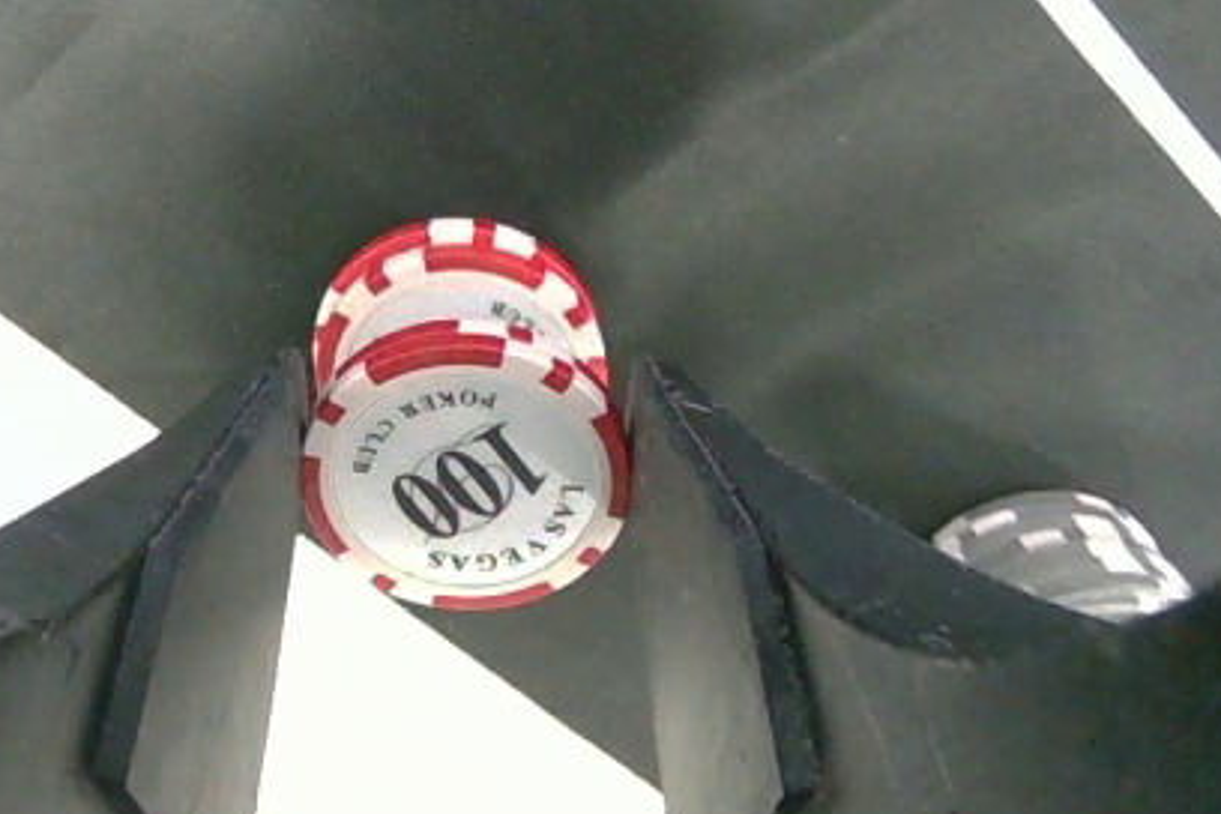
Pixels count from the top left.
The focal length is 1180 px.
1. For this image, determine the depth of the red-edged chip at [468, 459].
About 5.4 in.
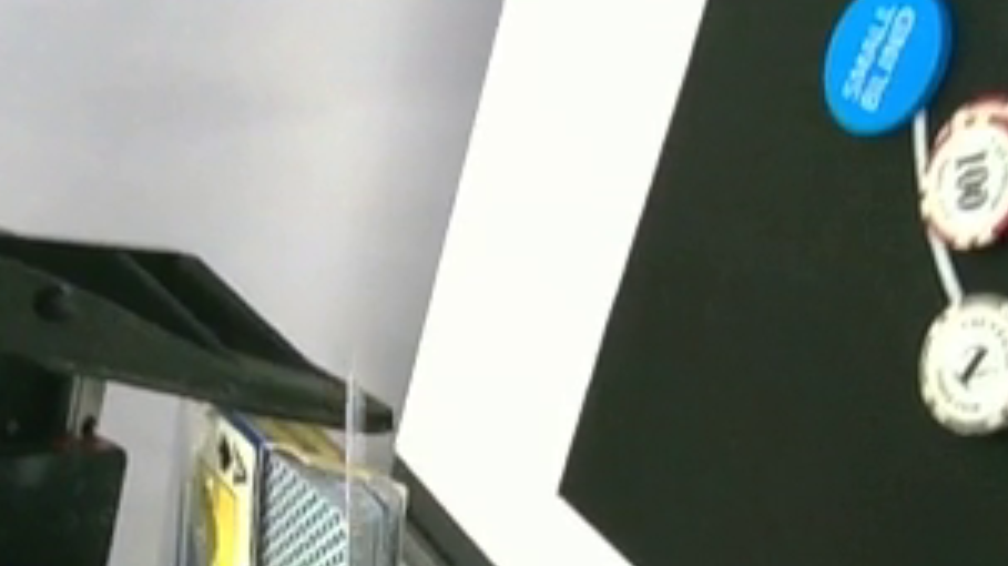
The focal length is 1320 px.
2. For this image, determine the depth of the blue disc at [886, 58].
About 16.9 in.
